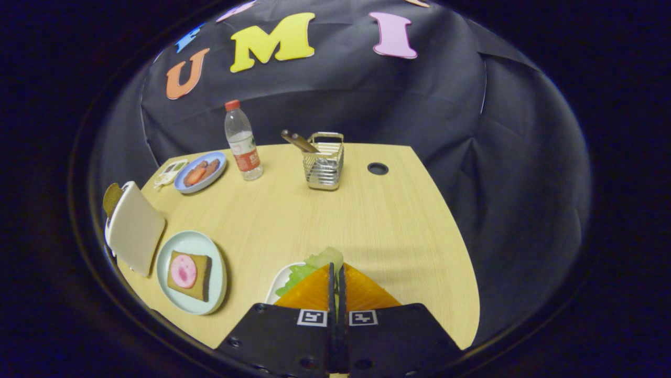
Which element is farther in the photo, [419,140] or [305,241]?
[419,140]

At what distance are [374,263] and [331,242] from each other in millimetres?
83

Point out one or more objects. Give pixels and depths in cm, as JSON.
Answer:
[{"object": "red cap", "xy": [233, 106], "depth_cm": 25.2}]

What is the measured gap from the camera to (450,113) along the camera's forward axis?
52.4 centimetres

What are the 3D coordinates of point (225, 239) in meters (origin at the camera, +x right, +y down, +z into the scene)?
(-0.220, 0.103, 0.254)

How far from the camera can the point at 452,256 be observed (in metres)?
0.241

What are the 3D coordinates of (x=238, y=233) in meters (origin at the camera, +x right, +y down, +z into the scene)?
(-0.194, 0.090, 0.270)

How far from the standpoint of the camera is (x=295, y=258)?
0.245 m

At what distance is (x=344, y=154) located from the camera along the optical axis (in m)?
0.496

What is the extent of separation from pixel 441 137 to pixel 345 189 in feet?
1.869

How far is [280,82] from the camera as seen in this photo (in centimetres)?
47.4

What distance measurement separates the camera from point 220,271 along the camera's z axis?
0.194 metres

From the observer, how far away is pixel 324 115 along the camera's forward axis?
588mm

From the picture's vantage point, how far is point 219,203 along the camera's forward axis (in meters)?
0.326

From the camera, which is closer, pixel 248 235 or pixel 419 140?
pixel 248 235

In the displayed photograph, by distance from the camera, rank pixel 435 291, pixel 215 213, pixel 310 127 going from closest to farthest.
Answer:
pixel 435 291 < pixel 215 213 < pixel 310 127

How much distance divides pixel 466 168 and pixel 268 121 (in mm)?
881

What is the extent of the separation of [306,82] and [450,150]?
0.693 metres
